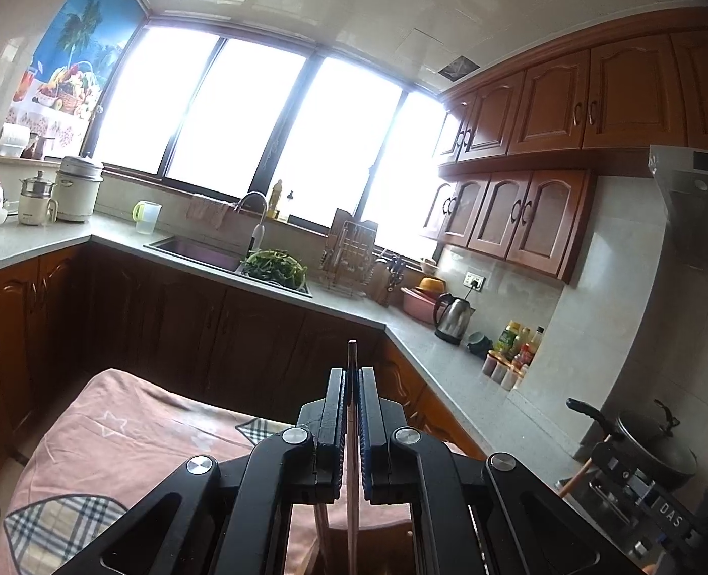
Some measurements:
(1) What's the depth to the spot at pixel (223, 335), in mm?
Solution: Somewhere near 1259mm.
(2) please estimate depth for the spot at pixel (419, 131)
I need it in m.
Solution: 2.012m or so.
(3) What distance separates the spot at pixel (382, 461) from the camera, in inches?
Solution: Its depth is about 2.8in.
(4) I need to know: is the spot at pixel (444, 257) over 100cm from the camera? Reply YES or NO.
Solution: YES
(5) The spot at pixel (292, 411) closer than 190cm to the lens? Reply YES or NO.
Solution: YES
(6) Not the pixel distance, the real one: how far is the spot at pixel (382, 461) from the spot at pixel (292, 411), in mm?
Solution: About 1498mm.
